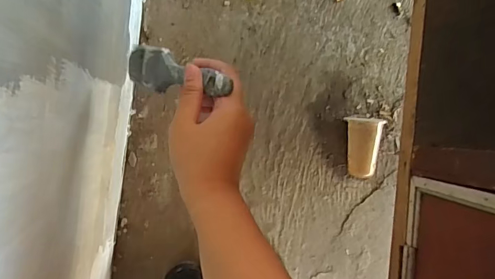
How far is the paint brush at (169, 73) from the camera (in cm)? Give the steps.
Edges: (130, 52), (229, 94)
Physical span parallel to the image plane ≈ 11.8 cm
Apparent span = √((229 - 130)² + (94 - 52)²) = 108 px
Focal length ≈ 410 px
Depth = focal length · physical span / apparent span = 410 · 11.8 / 108 = 44.8 cm
